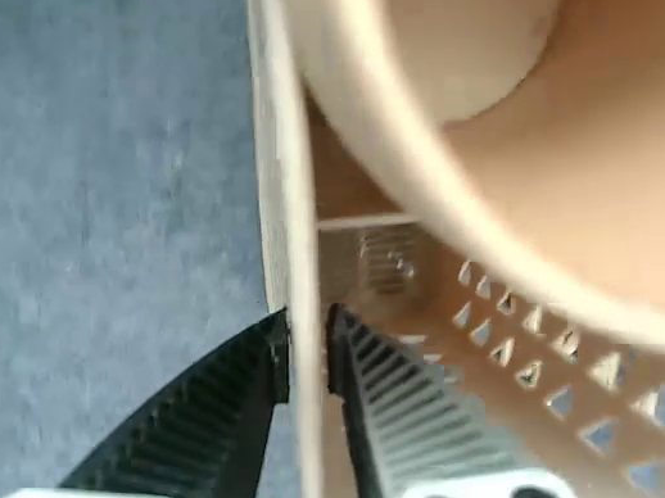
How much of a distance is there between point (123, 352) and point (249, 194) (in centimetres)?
8.7

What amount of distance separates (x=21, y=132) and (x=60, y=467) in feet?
0.482

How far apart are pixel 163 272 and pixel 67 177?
0.172 ft

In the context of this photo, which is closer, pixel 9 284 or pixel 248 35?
pixel 248 35

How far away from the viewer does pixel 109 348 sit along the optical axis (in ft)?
0.802

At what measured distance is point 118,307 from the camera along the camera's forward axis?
0.240 meters

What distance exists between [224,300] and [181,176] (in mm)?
54

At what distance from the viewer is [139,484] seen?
0.081 m

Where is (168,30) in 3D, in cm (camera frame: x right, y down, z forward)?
(-6.0, -8.1, 21.2)

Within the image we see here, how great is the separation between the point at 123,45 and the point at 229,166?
5.8 centimetres

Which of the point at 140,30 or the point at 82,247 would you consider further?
the point at 82,247

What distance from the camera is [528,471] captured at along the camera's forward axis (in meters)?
0.079

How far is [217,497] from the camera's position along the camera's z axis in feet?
0.270

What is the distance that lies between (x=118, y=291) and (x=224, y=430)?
163mm

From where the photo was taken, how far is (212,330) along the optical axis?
9.58 inches

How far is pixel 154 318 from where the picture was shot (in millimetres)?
242

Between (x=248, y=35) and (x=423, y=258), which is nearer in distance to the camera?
(x=248, y=35)

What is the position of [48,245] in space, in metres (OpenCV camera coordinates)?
(-0.115, -0.001, 0.233)

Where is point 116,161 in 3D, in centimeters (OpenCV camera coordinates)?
(-8.4, -3.4, 22.4)

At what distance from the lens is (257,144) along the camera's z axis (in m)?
0.223

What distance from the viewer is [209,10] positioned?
210 millimetres
